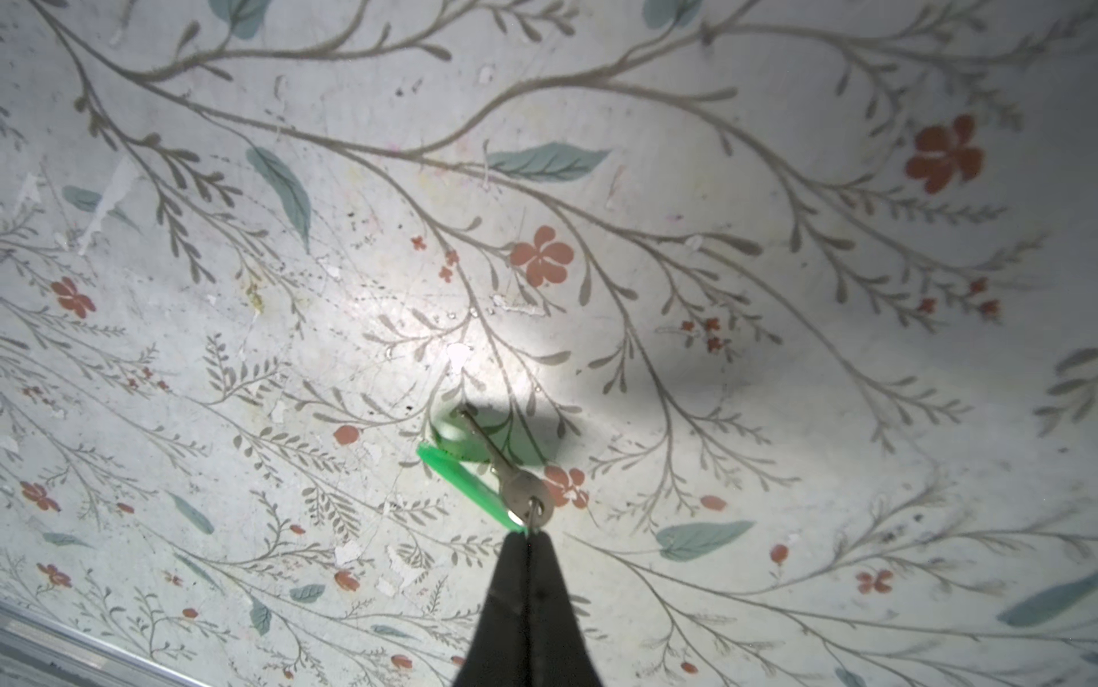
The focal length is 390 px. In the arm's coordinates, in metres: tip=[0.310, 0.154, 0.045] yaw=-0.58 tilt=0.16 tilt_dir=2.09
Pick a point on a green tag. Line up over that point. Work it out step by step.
Green tag: pixel (464, 478)
Spot straight below the gripper: (540, 449)
Offset right in the image ≈ -0.025 m
Offset up in the image ≈ -0.008 m
Image right, in the arm's axes = (cos(yaw), sin(yaw)) = (cos(-0.58), sin(-0.58)) = (0.836, -0.548)
Image up, in the arm's axes = (-sin(yaw), cos(yaw)) = (0.548, 0.836)
Move = offset right * image right + offset up * image up = -0.025 * (0.836, -0.548) + (-0.008) * (0.548, 0.836) = (-0.025, 0.007) m
New position = tip + move = (0.310, 0.154) + (-0.025, 0.007) = (0.285, 0.161) m
Distance to move = sqrt((-0.025)^2 + 0.007^2) = 0.026 m
Lined up already (within 0.02 m)? 0.026 >= 0.02, so no
